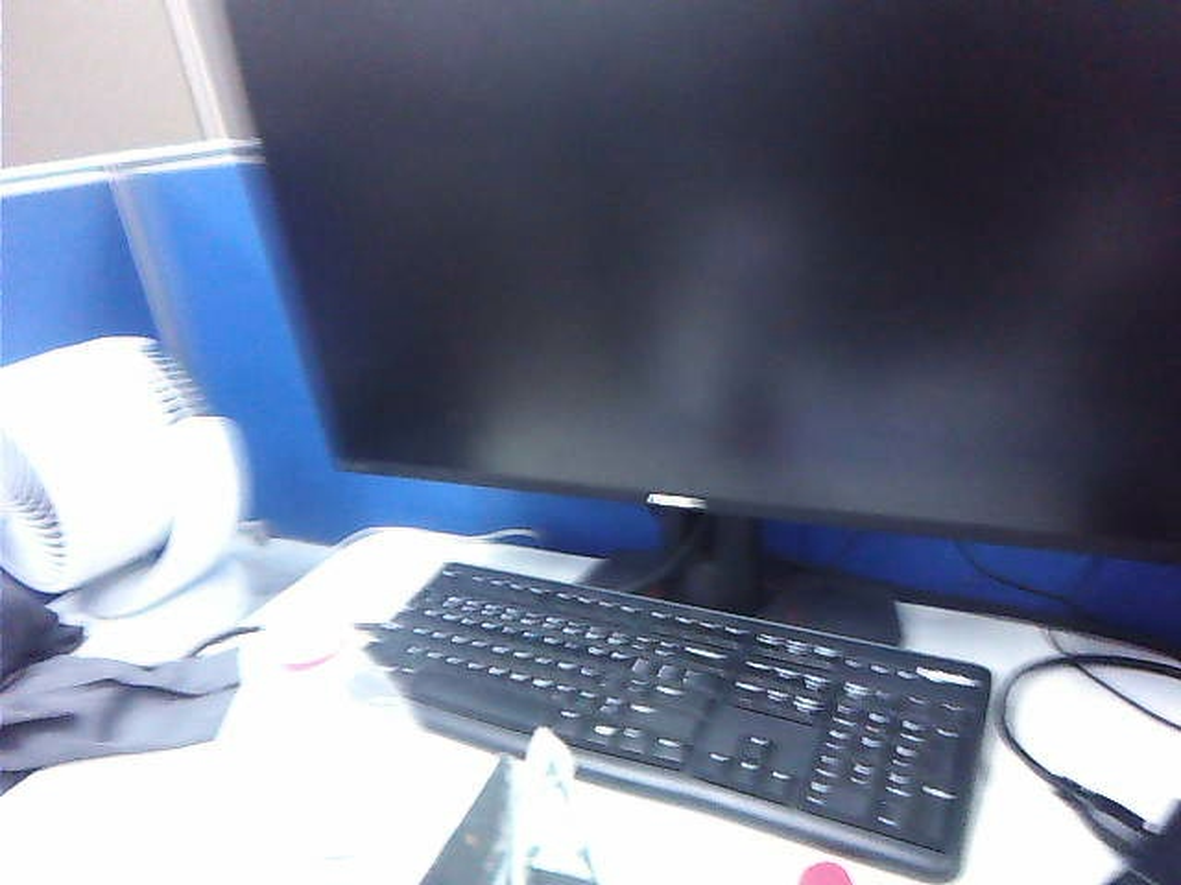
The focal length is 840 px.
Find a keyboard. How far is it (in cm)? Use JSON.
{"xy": [835, 742], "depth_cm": 50.1}
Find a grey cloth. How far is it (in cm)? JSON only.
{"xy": [67, 708], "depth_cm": 60.0}
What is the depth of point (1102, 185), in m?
0.381
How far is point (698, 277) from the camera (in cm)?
48.5
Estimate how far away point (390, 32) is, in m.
0.505
